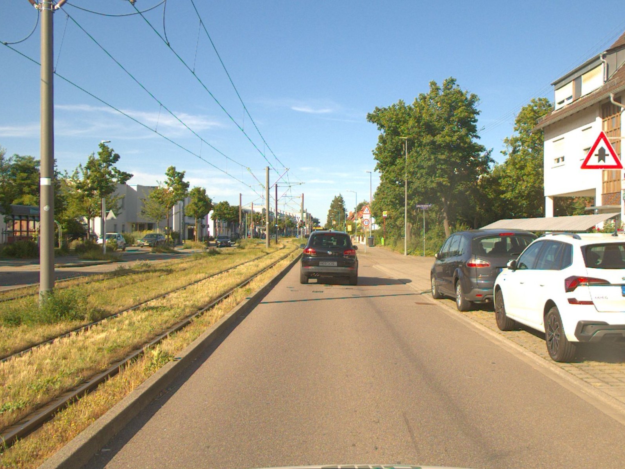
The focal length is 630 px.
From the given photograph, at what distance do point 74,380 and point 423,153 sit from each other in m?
41.2

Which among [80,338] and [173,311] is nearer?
[80,338]

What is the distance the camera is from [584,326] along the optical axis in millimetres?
7200

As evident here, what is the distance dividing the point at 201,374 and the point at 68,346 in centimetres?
277

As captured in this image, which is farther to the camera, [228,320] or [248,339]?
[228,320]

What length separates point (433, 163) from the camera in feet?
149

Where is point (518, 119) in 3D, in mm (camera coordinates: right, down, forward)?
(16025, -8523, 48313)

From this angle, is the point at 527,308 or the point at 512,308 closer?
the point at 527,308

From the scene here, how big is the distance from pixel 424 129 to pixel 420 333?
37246 mm

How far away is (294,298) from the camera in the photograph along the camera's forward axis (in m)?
15.6

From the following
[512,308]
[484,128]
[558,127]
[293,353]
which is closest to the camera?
[293,353]

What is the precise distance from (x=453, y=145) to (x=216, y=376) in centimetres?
4172

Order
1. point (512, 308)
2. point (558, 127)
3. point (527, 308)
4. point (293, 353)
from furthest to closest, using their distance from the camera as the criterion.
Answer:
point (558, 127)
point (512, 308)
point (527, 308)
point (293, 353)

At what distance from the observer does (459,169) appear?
151ft

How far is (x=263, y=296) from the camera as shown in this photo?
52.1 ft

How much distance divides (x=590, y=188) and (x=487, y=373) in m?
24.5

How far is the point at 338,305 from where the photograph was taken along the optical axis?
14129mm

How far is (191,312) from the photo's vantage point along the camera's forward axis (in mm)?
12704

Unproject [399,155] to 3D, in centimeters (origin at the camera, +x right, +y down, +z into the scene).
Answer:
(711, -613, 5116)

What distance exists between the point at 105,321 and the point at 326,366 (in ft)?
16.3

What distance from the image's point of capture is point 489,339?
9642 mm

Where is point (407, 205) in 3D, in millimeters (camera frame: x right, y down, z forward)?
(7722, -2227, 50803)

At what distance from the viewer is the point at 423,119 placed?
44257mm
